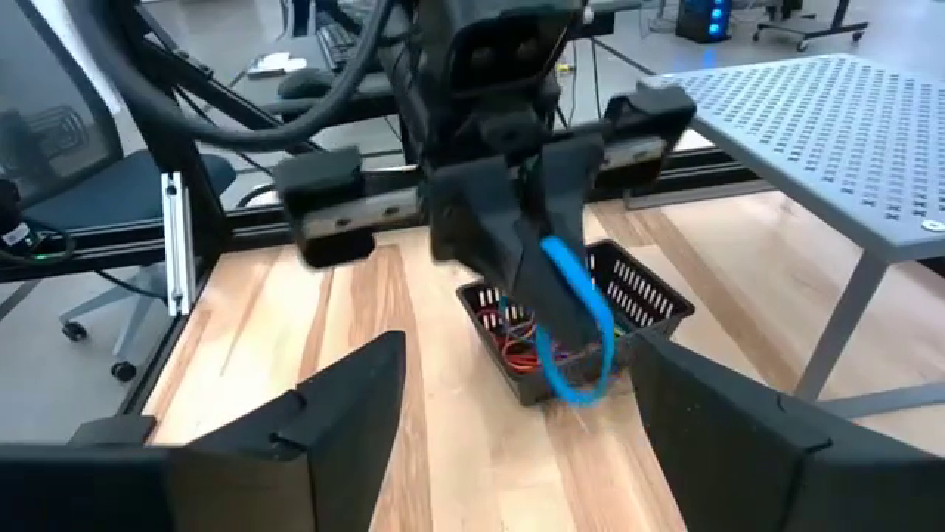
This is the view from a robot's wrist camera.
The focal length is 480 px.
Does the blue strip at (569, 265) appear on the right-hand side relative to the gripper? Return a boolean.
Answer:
true
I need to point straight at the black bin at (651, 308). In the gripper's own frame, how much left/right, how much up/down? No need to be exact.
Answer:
0.14 m right, 0.11 m down
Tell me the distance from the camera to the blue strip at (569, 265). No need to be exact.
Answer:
approximately 0.18 m
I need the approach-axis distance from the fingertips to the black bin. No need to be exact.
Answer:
approximately 0.27 m
